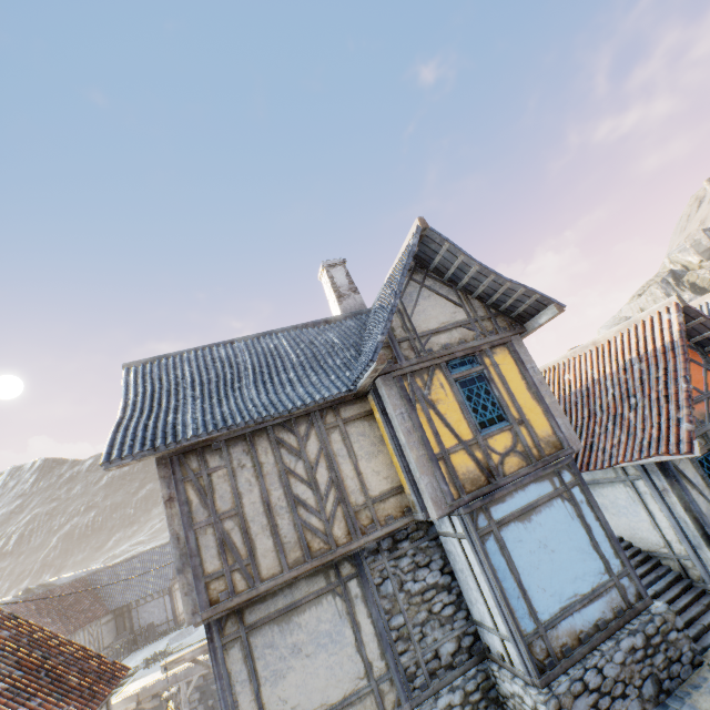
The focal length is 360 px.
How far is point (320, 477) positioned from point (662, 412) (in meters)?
7.73

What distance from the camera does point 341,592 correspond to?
721cm

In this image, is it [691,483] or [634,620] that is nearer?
[634,620]

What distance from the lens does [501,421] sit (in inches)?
313

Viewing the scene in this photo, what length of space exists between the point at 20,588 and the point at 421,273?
4618 inches

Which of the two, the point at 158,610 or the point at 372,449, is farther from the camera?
the point at 158,610

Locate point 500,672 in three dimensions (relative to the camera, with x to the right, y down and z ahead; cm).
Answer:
(278, 605, 676)

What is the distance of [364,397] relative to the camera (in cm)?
838

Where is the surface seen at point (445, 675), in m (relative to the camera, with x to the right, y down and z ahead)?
(1.79, 6.32, 7.01)

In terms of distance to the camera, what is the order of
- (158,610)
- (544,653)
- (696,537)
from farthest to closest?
1. (158,610)
2. (696,537)
3. (544,653)

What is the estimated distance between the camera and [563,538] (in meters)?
7.10

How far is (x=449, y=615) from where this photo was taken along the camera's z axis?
24.6ft

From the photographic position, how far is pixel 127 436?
22.5ft

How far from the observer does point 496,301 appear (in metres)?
8.97

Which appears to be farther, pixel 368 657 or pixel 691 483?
pixel 691 483

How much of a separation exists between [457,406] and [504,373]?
1.61 m

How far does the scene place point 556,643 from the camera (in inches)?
248

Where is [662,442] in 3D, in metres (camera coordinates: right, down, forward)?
(6.52, 1.85, 7.52)

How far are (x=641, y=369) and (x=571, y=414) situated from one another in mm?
2347

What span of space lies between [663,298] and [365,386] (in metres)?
48.2

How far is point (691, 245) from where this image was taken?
35.9 meters

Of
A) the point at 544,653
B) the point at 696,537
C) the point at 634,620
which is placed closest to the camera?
the point at 544,653

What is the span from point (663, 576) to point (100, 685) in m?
12.9
